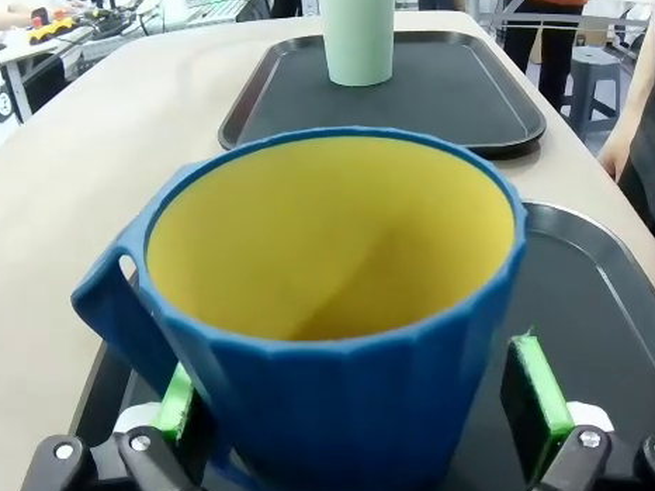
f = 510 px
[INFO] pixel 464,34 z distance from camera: 23.3 inches
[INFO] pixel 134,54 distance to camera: 29.1 inches
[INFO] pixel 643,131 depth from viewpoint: 15.6 inches
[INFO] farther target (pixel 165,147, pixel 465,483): pixel 165,147
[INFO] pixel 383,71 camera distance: 19.2 inches
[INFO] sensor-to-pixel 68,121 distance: 20.7 inches
